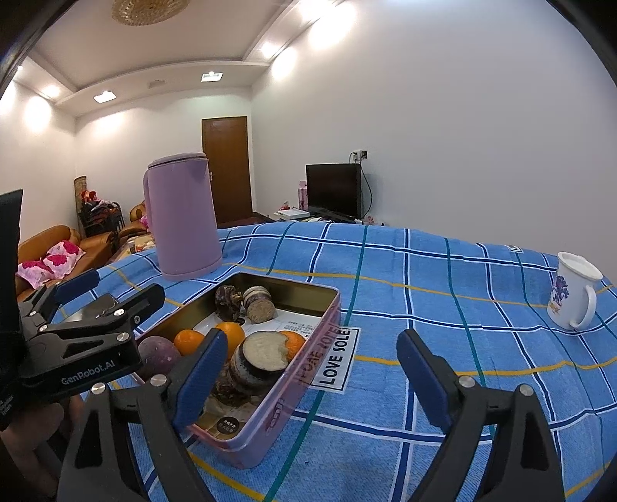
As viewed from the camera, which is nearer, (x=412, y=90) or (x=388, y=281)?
(x=388, y=281)

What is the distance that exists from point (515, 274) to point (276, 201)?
136.26 inches

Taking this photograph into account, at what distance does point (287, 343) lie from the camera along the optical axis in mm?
192

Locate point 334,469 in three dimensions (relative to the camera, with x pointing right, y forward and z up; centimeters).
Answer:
(1.6, 11.7, -13.9)

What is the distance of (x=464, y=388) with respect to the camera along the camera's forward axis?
2.38 inches

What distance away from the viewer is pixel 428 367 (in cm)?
7.8

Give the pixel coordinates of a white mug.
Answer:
[575, 295]

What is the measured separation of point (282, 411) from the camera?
5.84 inches

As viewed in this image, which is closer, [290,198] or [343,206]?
[343,206]

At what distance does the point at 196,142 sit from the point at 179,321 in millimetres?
4421

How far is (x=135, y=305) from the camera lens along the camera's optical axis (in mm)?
119

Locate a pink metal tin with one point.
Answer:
(309, 332)

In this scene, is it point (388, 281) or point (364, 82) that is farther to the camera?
point (364, 82)

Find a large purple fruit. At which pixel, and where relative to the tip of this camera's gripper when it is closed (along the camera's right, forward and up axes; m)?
(158,355), offset (-0.130, 0.030, -0.039)

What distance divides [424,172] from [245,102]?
3.960 m

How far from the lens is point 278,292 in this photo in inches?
11.88

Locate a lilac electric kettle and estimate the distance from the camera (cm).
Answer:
(183, 216), 36.9 cm

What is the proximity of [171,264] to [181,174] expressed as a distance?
0.167 metres

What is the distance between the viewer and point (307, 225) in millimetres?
478

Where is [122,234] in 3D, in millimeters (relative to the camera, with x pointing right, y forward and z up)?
(-2623, 2482, 440)

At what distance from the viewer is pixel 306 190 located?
245.1cm
